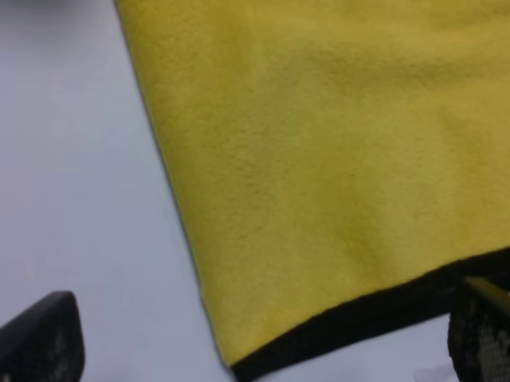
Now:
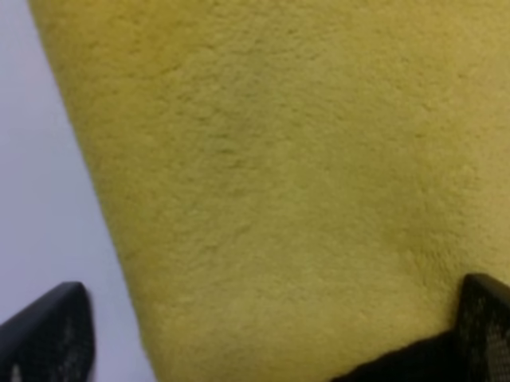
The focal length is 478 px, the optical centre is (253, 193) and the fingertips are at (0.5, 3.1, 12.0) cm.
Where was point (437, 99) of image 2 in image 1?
[361, 156]
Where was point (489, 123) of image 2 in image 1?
[389, 169]
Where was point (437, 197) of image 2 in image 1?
[364, 209]
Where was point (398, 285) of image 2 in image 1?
[346, 261]
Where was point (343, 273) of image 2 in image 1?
[315, 255]
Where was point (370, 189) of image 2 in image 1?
[327, 207]
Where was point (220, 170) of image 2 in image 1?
[247, 194]
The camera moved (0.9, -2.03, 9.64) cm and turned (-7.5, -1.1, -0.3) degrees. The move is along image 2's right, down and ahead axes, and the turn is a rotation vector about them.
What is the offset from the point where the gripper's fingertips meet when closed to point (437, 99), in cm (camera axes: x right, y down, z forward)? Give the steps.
Same point in image 1: (361, 156)
Lens distortion: small
Without the rotation = (361, 156) rotated by (7.5, 1.1, 0.3) degrees = (373, 92)
Parallax in x = 373 - 437 = -64 px
Pixels from centre = 373 - 253 = 120 px
Depth = (focal length * move right - pixels from centre * move ahead) / parallax = (478 * 0.9 - 120 * 9.64) / (-64) = (430.2 - 1156.8) / (-64) = -726.6 / (-64) = 11.4 cm
Right of the camera = (x - centre x) * depth / focal length = (437 - 253) * 11.4 / 478 = 4.4 cm
Down from the camera = (y - centre y) * depth / focal length = (99 - 193) * 11.4 / 478 = -2.2 cm
From the fingertips = (right, down, depth) - fingertips = (4.4, -2.2, 11.4) - (0.5, 3.1, 12.0) = (3.9, -5.3, -0.6) cm
Is that point where the fingertips would close? no
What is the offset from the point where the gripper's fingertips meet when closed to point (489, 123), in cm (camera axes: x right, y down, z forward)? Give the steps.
Same point in image 1: (389, 169)
Lens distortion: small
Without the rotation = (389, 169) rotated by (7.5, 1.1, 0.3) degrees = (401, 106)
Parallax in x = 401 - 489 = -88 px
Pixels from centre = 401 - 253 = 148 px
Depth = (focal length * move right - pixels from centre * move ahead) / parallax = (478 * 0.9 - 148 * 9.64) / (-88) = (430.2 - 1426.72) / (-88) = -996.52 / (-88) = 11.3 cm
Right of the camera = (x - centre x) * depth / focal length = (489 - 253) * 11.3 / 478 = 5.6 cm
Down from the camera = (y - centre y) * depth / focal length = (123 - 193) * 11.3 / 478 = -1.7 cm
From the fingertips = (right, down, depth) - fingertips = (5.6, -1.7, 11.3) - (0.5, 3.1, 12.0) = (5.1, -4.8, -0.7) cm
Is that point where the fingertips would close? no
